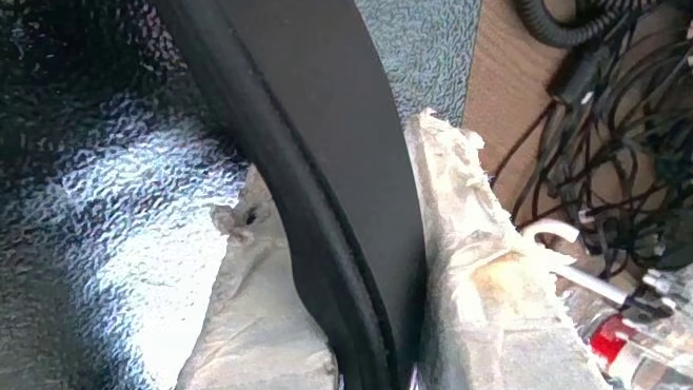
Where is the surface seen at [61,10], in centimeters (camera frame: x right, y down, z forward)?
(-8.9, -5.8, 20.6)

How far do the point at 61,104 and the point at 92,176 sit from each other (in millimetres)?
30

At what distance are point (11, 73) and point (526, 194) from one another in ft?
1.883

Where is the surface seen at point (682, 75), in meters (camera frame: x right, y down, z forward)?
(0.342, -0.122, 0.710)

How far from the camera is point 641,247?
848mm

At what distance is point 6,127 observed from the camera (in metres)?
0.210

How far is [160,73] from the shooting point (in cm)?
24.0

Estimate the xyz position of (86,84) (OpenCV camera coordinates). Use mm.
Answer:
(-87, -37, 222)

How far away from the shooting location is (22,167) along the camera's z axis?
21.9 cm

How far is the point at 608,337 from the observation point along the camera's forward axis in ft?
2.516

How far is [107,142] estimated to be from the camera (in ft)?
0.778

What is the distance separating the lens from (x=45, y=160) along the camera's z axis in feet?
0.734

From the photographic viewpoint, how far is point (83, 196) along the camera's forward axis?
240 millimetres

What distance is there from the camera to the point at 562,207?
73.2 centimetres
